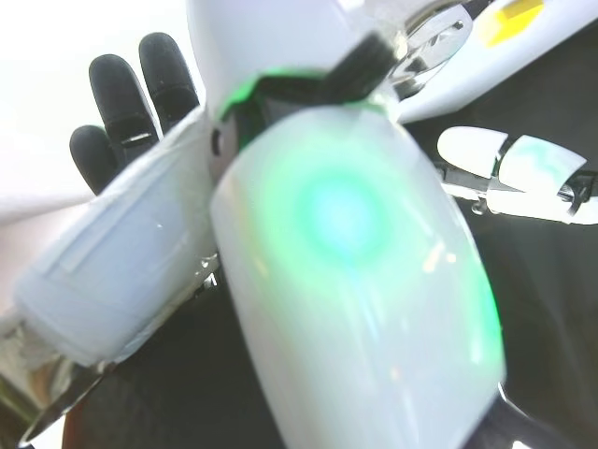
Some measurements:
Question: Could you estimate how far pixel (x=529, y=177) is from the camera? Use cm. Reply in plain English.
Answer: Seen from the camera, pixel (x=529, y=177) lies at a depth of 19.5 centimeters.

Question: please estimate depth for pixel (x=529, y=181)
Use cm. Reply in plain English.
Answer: Judging by eye, pixel (x=529, y=181) is 19.6 centimeters from the camera.

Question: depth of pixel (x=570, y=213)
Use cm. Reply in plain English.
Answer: Along the camera's viewing axis, pixel (x=570, y=213) is 19.4 centimeters out.

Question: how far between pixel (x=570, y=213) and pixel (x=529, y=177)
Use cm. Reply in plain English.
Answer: Pixel (x=570, y=213) and pixel (x=529, y=177) are 3.8 centimeters apart.

